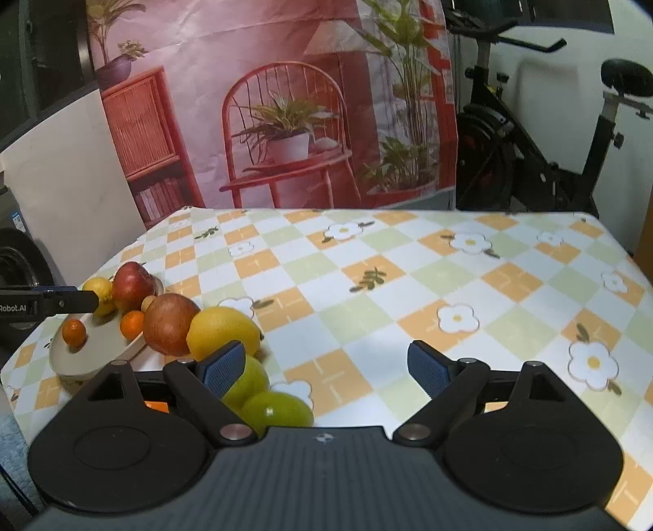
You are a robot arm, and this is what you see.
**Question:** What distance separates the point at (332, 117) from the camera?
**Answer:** About 36.1in.

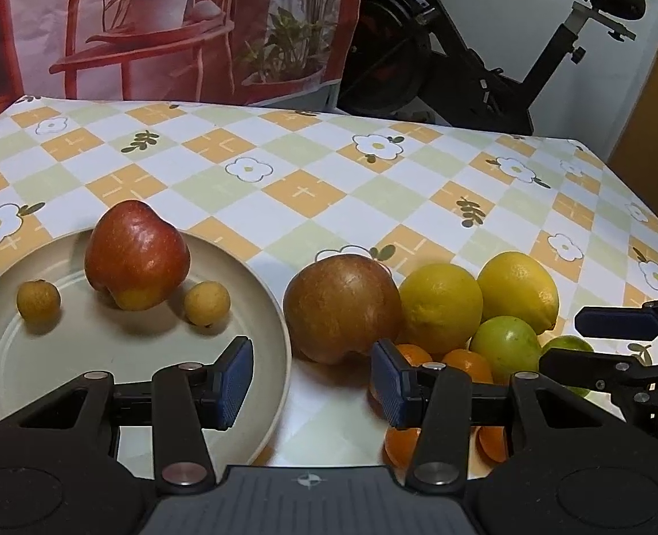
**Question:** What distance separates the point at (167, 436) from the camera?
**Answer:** About 2.8in.

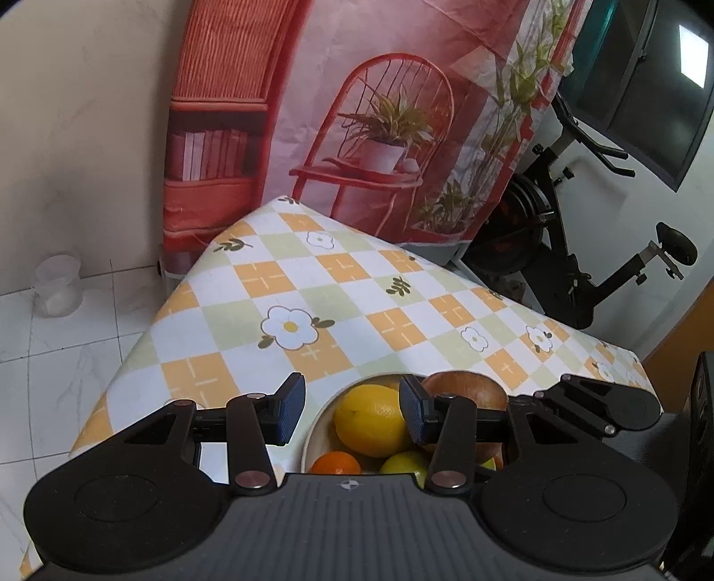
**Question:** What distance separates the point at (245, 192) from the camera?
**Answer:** About 25.9in.

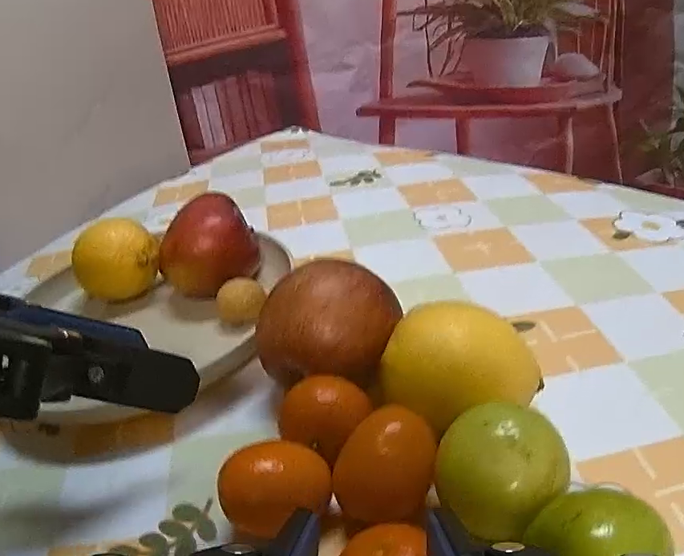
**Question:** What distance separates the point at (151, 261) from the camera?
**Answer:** About 14.2in.

